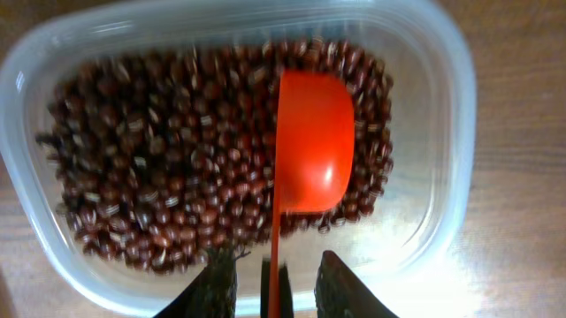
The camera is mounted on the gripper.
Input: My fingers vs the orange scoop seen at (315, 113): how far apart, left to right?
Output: Right by 1.4 cm
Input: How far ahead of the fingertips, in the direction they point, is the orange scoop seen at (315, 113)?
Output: 3.8 cm
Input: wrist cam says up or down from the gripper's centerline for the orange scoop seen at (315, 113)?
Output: Up
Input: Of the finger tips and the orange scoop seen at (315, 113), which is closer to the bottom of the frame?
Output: The finger tips
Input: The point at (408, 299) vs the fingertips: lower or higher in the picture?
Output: Lower
